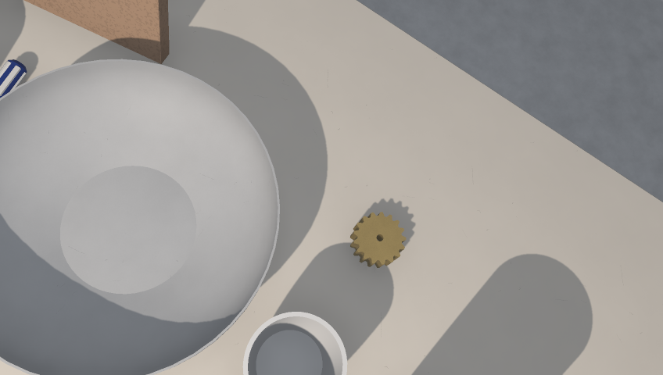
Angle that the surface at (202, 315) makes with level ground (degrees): 37 degrees
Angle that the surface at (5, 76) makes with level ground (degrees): 9 degrees
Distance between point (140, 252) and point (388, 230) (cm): 20.7 centimetres
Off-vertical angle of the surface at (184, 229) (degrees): 90 degrees
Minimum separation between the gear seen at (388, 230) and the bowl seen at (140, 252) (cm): 7.3 centimetres
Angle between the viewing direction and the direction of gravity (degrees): 18 degrees
